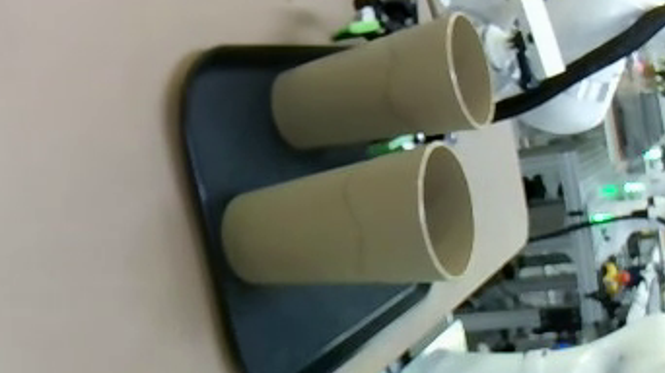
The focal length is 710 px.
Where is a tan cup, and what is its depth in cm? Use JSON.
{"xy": [419, 80], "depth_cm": 47.8}
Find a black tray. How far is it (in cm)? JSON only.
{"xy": [288, 333], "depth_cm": 53.9}
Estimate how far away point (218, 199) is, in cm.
48.2
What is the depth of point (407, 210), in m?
0.397
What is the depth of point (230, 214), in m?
0.480
